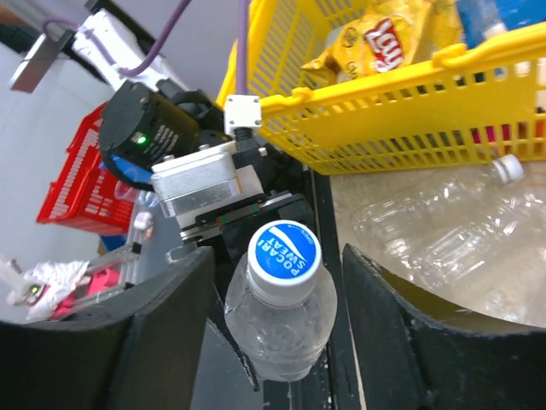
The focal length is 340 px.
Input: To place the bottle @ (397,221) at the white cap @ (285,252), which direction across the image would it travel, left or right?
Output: left
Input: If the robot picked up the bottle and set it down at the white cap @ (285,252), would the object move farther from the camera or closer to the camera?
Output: closer
